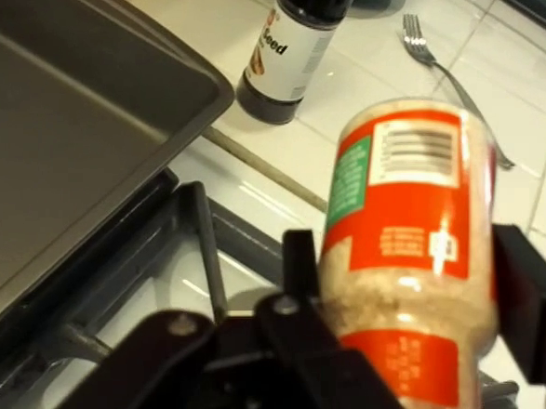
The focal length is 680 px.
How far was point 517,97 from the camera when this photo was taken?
61.9cm

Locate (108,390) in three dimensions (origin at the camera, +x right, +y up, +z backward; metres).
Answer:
(-0.024, -0.027, -0.101)

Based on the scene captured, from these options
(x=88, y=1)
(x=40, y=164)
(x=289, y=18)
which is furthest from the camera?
(x=289, y=18)

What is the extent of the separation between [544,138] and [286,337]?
53.4 centimetres

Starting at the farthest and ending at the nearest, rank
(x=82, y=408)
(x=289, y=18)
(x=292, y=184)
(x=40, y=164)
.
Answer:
(x=292, y=184) > (x=289, y=18) > (x=40, y=164) > (x=82, y=408)

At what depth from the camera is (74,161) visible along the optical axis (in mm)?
357

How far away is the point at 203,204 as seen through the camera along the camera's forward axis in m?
0.370

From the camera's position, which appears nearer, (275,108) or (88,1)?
(88,1)

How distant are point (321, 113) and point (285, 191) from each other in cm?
9.3

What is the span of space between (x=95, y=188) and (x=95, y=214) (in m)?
0.081

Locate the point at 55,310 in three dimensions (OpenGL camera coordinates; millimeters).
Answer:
(-101, -49, -318)

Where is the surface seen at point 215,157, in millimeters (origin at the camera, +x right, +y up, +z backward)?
(-37, 30, -433)

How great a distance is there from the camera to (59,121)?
37.3cm

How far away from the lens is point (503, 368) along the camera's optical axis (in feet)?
1.294

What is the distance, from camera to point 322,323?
119 millimetres

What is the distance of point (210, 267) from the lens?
1.134 ft

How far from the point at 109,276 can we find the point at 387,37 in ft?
1.229

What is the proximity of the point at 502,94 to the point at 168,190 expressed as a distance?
35.8cm

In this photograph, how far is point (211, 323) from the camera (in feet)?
0.391

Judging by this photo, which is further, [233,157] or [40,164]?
[233,157]

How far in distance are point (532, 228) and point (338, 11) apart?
0.218m

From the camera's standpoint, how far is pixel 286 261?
14.8 centimetres

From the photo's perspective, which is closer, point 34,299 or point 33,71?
point 34,299
